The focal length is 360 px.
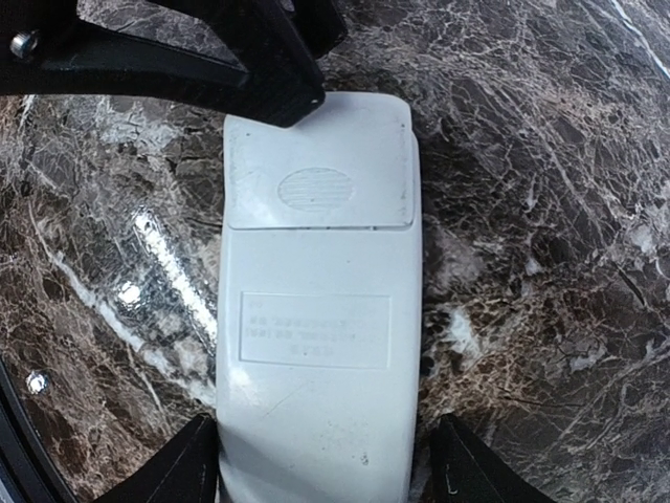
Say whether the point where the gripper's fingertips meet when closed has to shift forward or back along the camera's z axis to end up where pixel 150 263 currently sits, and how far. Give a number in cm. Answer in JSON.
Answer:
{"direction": "forward", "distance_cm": 2.0}

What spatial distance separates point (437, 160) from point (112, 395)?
5.51 inches

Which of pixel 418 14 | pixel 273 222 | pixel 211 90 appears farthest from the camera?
pixel 418 14

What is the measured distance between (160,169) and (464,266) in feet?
0.35

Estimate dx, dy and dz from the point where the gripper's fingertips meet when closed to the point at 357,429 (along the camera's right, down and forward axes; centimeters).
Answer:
(0.8, -0.9, -1.3)

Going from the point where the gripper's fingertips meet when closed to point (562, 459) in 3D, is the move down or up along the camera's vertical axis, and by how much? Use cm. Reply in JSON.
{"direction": "down", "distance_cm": 1.8}

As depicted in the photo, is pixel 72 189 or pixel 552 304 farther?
pixel 72 189

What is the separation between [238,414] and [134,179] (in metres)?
0.09

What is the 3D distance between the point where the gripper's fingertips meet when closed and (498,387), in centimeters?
5.4

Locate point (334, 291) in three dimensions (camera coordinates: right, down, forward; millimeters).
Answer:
(2, 10, 87)

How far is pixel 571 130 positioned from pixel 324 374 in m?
0.12

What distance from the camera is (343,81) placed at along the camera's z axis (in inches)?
4.53

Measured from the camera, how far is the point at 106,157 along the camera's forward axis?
4.85 inches

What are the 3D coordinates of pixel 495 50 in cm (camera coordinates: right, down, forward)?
(6.5, -7.6, 11.1)

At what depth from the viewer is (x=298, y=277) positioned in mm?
88

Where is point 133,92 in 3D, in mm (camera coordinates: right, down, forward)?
(-42, -35, 66)

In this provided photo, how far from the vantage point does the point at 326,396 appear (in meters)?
0.08

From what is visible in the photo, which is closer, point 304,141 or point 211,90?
point 211,90

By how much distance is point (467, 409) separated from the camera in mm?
96

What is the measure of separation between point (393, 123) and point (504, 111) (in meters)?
0.05

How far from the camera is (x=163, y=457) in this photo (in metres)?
0.07

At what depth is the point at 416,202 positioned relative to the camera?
8.9 centimetres

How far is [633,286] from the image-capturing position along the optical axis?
9.3 cm

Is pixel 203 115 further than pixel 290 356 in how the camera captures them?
Yes

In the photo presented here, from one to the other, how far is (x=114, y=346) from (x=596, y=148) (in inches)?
7.45

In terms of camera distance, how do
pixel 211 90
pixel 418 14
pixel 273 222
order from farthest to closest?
pixel 418 14 > pixel 273 222 > pixel 211 90

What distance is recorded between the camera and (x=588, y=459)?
8.7 centimetres
